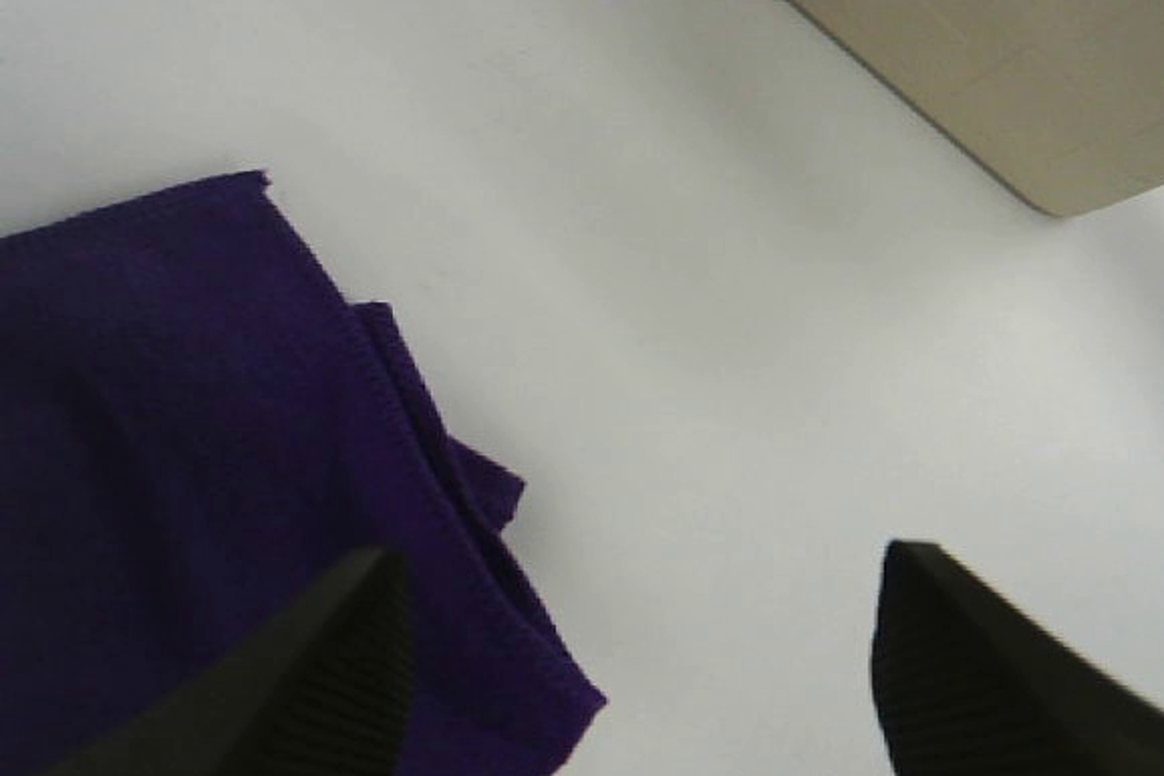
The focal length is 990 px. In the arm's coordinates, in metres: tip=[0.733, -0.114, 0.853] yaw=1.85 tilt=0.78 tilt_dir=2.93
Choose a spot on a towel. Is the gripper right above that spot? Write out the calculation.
Towel: at (184, 500)
Going straight down, the gripper lands at: (401, 638)
Gap right in the picture: about -0.049 m
Gap up in the picture: about 0.025 m
Picture right, in the arm's axes = (cos(yaw), sin(yaw)) = (cos(1.85), sin(1.85)) = (-0.276, 0.961)
Picture up, in the arm's axes = (-sin(yaw), cos(yaw)) = (-0.961, -0.276)
Move = gap right * picture right + gap up * picture up = -0.049 * (-0.276, 0.961) + 0.025 * (-0.961, -0.276) = (-0.011, -0.054) m
Goal = tip + move = (0.733, -0.114) + (-0.011, -0.054) = (0.722, -0.168) m
Distance to move = sqrt((-0.011)^2 + (-0.054)^2) = 0.055 m
Lined up (within 0.02 m)? 0.055 >= 0.02, so no
